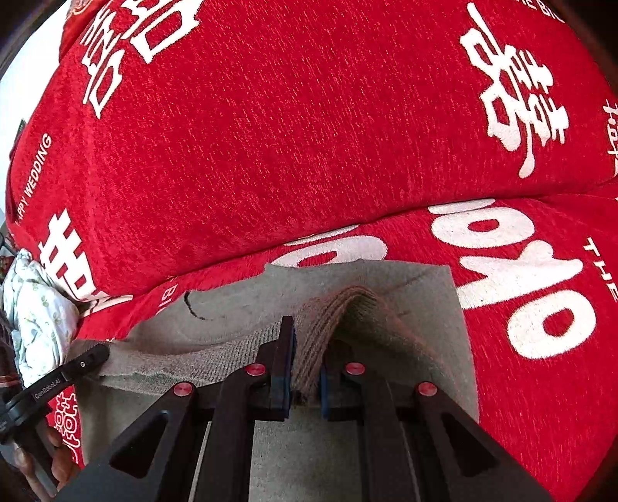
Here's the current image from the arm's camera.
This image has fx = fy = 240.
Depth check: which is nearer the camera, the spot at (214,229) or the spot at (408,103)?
spot at (408,103)
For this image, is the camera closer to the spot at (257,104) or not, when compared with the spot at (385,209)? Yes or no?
Yes.
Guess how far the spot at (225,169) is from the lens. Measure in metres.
0.205
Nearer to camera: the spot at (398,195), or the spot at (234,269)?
spot at (398,195)
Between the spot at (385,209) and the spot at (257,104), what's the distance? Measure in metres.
0.169
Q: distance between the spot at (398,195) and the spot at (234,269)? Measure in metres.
0.226
